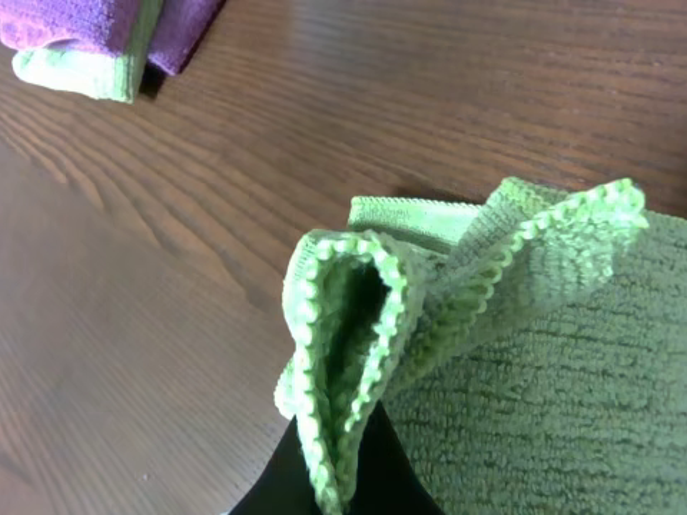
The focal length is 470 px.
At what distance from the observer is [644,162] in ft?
0.580

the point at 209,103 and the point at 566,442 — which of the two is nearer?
the point at 566,442

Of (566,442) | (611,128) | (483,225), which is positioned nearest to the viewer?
(483,225)

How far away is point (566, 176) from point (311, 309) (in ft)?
0.501

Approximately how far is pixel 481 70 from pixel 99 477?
0.310 m

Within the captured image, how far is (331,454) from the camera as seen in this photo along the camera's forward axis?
68 millimetres

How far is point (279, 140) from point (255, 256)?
0.228ft

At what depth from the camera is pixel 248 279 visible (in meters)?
0.255

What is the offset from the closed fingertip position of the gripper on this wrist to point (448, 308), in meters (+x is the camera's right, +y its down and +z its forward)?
(0.025, -0.023, 0.010)

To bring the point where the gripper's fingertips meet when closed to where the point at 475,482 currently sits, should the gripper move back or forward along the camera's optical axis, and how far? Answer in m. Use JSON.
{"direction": "forward", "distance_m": 0.039}

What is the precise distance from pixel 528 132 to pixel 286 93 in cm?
14.3

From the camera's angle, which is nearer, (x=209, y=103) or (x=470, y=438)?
(x=470, y=438)

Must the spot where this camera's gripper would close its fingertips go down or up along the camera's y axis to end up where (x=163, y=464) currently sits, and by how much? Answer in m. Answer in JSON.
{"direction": "down", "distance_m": 0.080}

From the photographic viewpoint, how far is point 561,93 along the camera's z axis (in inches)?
7.79

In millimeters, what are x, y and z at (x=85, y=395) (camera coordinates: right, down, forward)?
(-168, 90, 298)

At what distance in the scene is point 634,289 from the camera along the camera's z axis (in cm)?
13.8

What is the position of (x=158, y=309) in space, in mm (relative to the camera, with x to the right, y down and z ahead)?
(-114, 32, 284)

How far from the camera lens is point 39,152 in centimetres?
40.5

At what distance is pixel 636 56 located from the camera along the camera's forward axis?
187 mm

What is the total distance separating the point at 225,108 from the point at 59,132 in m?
0.197

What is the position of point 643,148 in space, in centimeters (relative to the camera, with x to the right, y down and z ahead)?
(11.5, -4.2, 17.8)

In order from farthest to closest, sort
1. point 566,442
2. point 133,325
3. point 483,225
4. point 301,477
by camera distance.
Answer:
point 133,325
point 566,442
point 483,225
point 301,477

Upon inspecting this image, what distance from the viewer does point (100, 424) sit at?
285mm

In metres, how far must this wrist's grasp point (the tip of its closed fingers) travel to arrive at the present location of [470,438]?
0.059

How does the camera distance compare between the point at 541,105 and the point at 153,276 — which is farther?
the point at 153,276

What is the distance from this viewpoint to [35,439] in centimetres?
31.3

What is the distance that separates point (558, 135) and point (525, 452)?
12.9 cm
